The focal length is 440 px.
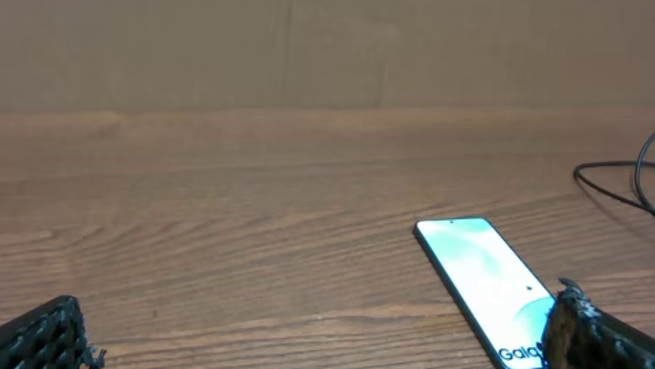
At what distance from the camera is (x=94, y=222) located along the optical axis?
1.215 ft

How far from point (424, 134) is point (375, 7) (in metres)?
0.185

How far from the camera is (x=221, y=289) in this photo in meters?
0.326

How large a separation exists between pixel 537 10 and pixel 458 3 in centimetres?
13.6

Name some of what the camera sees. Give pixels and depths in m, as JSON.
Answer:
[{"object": "plain brown panel", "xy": [138, 12], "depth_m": 0.515}]

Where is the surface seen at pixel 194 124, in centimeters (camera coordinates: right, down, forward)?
(-17.0, -7.6, 55.2)

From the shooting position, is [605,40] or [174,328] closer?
[174,328]

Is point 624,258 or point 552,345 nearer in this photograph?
point 552,345

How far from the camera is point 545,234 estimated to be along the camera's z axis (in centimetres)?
43.6

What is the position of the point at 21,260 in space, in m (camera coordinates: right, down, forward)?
(-0.233, 0.058, 0.323)

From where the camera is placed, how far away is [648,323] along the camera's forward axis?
35.2cm

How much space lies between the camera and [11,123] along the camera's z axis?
0.502m

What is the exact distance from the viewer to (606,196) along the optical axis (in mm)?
514

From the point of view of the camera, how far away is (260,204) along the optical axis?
0.421 m

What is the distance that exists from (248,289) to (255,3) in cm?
38.0

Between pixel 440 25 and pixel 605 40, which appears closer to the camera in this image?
pixel 440 25

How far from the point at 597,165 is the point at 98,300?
1.914ft

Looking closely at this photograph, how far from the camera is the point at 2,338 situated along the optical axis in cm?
7.2
